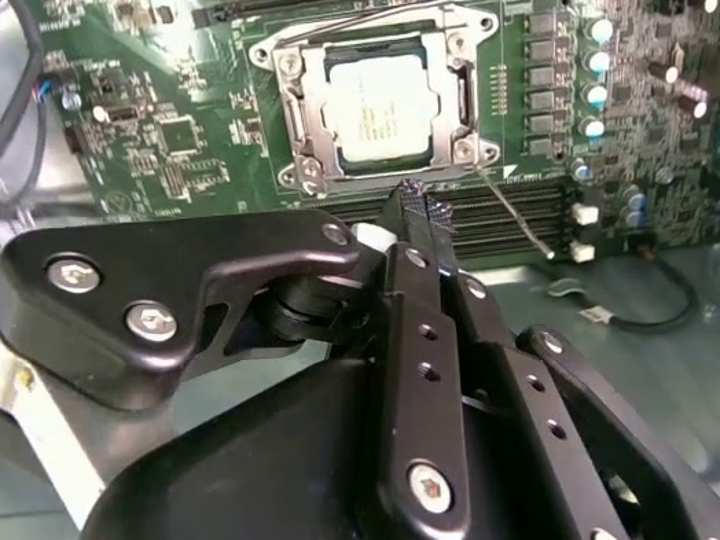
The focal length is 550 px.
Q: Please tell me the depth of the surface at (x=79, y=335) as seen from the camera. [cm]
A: It's roughly 6.6 cm from the lens.
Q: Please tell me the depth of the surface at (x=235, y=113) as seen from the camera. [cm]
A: It's roughly 24.1 cm from the lens.
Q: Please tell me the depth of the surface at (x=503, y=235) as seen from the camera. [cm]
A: It's roughly 26.8 cm from the lens.
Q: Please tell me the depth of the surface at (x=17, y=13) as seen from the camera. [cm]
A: It's roughly 21.2 cm from the lens.
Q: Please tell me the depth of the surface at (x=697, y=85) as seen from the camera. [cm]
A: It's roughly 22.8 cm from the lens.
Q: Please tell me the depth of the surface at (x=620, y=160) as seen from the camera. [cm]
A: It's roughly 24.8 cm from the lens.
